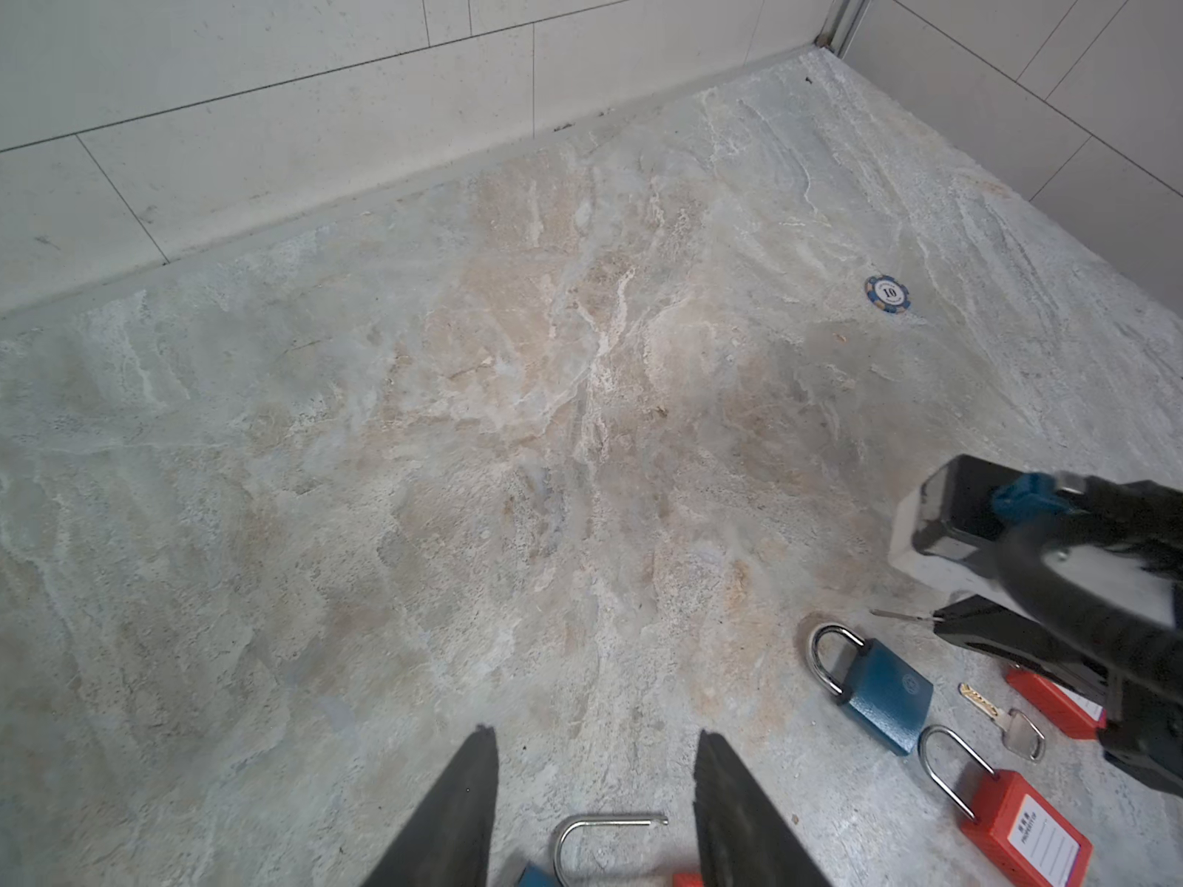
Q: If I pad the canvas so the red padlock seen at (x=1041, y=851) ends up centred, which side needs no padding, right or left? Format: JSON
A: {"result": "left"}
Q: If one arm comes in from the left edge of the photo and another from the right, which arm is nearer to the red padlock seen at (x=1041, y=851), right or left? Format: JSON
A: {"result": "right"}
Q: Viewing this photo on a small screen that starts at the top and scrolls down, which of the blue padlock seen at (x=883, y=694) or the red padlock seen at (x=1041, y=851) comes into view first? Format: JSON
A: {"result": "the blue padlock"}
